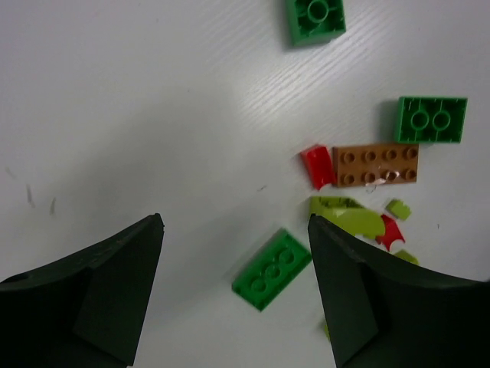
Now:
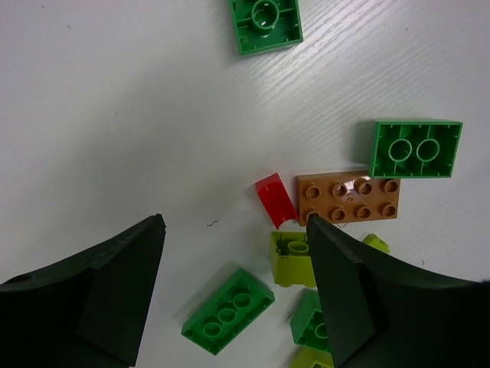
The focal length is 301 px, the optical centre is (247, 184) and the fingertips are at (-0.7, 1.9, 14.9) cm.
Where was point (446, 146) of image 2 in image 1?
[456, 117]
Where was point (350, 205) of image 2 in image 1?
[379, 170]
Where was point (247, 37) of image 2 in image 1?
[303, 27]
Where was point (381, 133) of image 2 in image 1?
[405, 105]
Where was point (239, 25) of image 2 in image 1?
[298, 19]
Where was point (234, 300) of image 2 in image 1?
[279, 258]
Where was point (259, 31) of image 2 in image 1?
[312, 24]
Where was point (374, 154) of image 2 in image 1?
[400, 122]
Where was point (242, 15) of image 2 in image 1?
[298, 12]
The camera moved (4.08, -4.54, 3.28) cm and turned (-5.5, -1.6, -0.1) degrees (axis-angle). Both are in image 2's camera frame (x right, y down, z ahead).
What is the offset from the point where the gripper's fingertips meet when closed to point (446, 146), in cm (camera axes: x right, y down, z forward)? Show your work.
In image 1: (456, 117)
Lens distortion: small
Corrected for the turn = (456, 117) rotated by (5.5, 1.6, 0.1) degrees = (475, 85)
Disparity in y = 85 − 146 = -61 px
Pixels from centre = 85 − 184 = -99 px
Depth = (focal length × move down − pixels from centre × move ahead) / disparity = (301 × (-4.54) − (-99) × 3.28) / (-61) = (-1366.54 − (-324.72)) / (-61) = -1041.82 / (-61) = 17.1 cm
Right of the camera ≈ 11.5 cm
Down from the camera ≈ -2.1 cm
Offset = (right, down, depth) − fingertips = (11.5, -2.1, 17.1) − (-0.7, 1.9, 14.9) = (12.2, -4.0, 2.2) cm
Would closing now pinch that exact spot? no
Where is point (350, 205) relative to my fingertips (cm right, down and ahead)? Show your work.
In image 1: (379, 170)
Lens distortion: small
Corrected for the turn = (379, 170) rotated by (5.5, 1.6, 0.1) degrees = (390, 141)
Disparity in y = 141 − 205 = -64 px
Pixels from centre = 141 − 184 = -43 px
Depth = (focal length × move down − pixels from centre × move ahead) / disparity = (301 × (-4.54) − (-43) × 3.28) / (-64) = (-1366.54 − (-141.04)) / (-64) = -1225.5 / (-64) = 19.1 cm
Right of the camera = (x − centre x) × depth / focal length = (350 − 247) × 19.1 / 301 = 6.5 cm
Down from the camera = (y − centre y) × depth / focal length = (205 − 184) × 19.1 / 301 = 1.3 cm
Offset = (right, down, depth) − fingertips = (6.5, 1.3, 19.1) − (-0.7, 1.9, 14.9) = (7.2, -0.6, 4.2) cm
Would closing now pinch that exact spot? no
